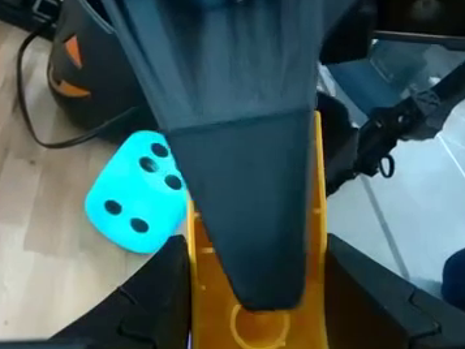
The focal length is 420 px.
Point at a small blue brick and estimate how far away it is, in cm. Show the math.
Location: (136, 199)
Edges: (106, 164), (180, 222)
Size in the image = sqrt((180 - 106)^2 + (222 - 164)^2) = 94 px
Actual size: about 7.8 cm
Distance = focal length * actual size / size in the image = 420 * 7.8 / 94 = 34.9 cm
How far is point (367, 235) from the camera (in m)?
2.29
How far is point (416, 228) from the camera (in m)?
2.63
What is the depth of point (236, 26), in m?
0.08
